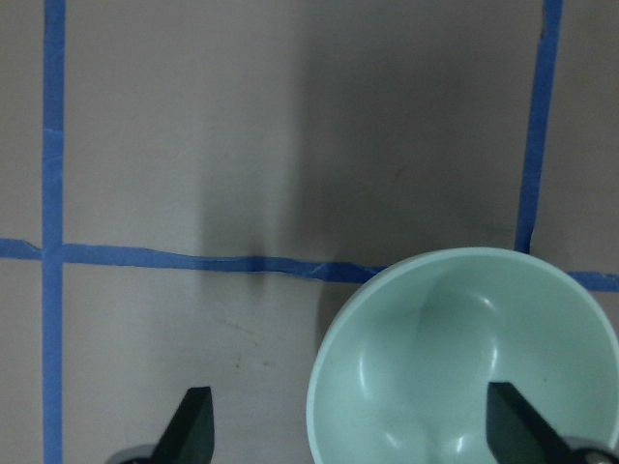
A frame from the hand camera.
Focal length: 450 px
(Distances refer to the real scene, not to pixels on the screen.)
- What is the distance between the spot at pixel x=270, y=219 and the spot at pixel x=459, y=371, measured point to point? Use a full sentence.
- Going straight from the spot at pixel x=270, y=219 to the spot at pixel x=459, y=371 covers 13 cm.
- how far away is the spot at pixel x=270, y=219 from the camera in this shot
Use a full sentence.
- The camera is separated from the spot at pixel x=270, y=219 by 22 cm.
- For this image, is the spot at pixel x=459, y=371 less than 30 cm away from the camera? Return a boolean.
- True
- Checking: how far is the spot at pixel x=218, y=308 from my camera right now? Use a full sentence.
- In this image, the depth of the spot at pixel x=218, y=308 is roughly 23 cm.
- What depth would a depth sensor at the camera report for the spot at pixel x=398, y=420? Use a full sentence.
- The distance between the lens and the spot at pixel x=398, y=420 is 23 cm.
